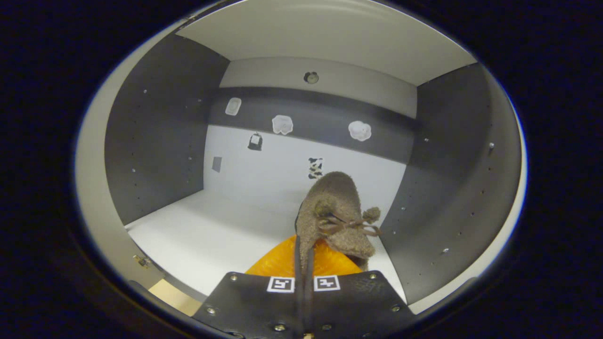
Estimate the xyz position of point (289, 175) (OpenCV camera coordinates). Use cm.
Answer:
(-2.9, 0.6, 32.0)

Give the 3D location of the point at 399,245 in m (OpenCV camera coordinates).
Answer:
(0.188, 0.158, 0.216)

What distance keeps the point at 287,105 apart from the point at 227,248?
32.5 centimetres

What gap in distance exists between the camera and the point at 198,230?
0.688 feet

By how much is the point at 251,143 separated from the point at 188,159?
16.3 cm

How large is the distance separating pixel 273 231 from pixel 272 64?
422mm

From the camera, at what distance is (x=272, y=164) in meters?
0.318

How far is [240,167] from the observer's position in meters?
0.328

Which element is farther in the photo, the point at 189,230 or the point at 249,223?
the point at 249,223

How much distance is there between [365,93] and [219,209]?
0.430m

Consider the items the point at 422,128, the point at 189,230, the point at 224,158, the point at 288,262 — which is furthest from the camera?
the point at 224,158

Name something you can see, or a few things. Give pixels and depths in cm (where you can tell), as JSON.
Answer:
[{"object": "shoe cabinet", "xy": [155, 126]}, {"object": "white cabinet floor", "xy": [211, 235], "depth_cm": 21.2}, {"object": "brown fuzzy shoe", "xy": [337, 212]}]

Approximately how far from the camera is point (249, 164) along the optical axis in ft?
1.061

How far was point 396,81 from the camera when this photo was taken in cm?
23.9

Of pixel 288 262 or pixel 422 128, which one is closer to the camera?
pixel 288 262

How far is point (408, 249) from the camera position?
18.4 centimetres

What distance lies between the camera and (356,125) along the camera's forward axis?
0.279 metres

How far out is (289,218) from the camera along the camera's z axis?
338 mm
